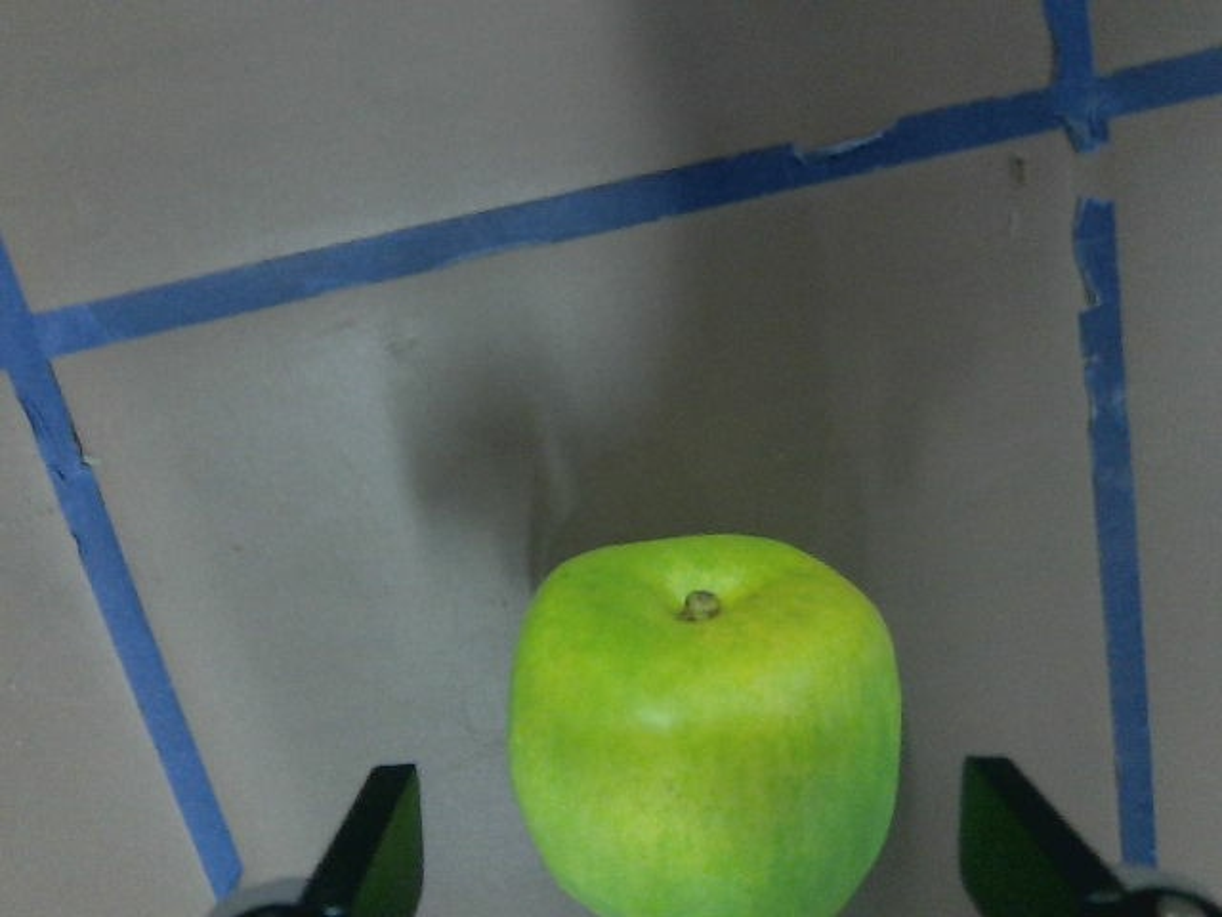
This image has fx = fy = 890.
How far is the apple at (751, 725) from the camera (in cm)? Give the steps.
Physical size: about 7.2 cm
Opposite edges: (508, 725), (900, 725)
Apparent size = 900 - 508 = 392 px
Distance = focal length * physical size / apparent size = 890 * 7.2 / 392 = 16.3 cm
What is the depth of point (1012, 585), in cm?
22.0
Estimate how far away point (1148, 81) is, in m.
0.191
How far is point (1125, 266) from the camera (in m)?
0.201
